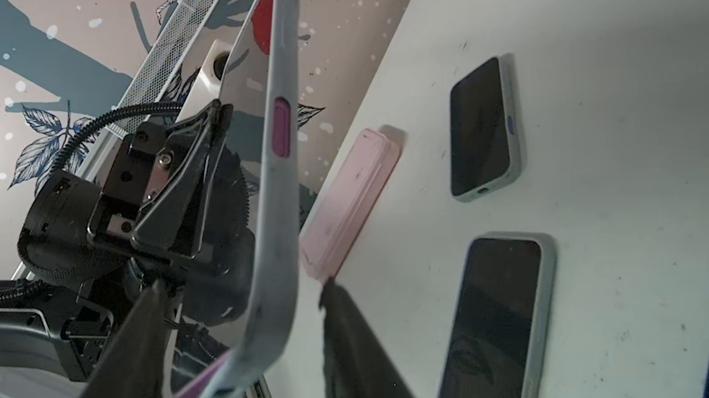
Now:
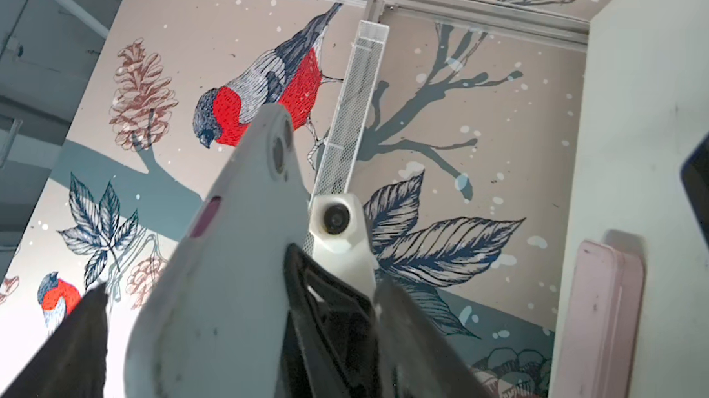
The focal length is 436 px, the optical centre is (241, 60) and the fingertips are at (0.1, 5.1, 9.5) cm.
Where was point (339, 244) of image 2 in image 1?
[216, 89]
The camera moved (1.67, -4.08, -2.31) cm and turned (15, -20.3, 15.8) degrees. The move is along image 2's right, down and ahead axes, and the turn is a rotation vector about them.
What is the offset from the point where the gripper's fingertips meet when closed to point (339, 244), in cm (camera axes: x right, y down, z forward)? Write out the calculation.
Match in image 1: (216, 89)
Lens distortion: small, but non-square pixels can throw off triangulation
Depth ≈ 29.8 cm
Right of the camera ≈ 6.7 cm
Down from the camera ≈ 11.7 cm
Offset = (right, down, depth) − fingertips = (6.7, 11.7, 29.8) − (0.1, 5.1, 9.5) = (6.6, 6.6, 20.3) cm
If I closed now, would that point be between the fingertips? no
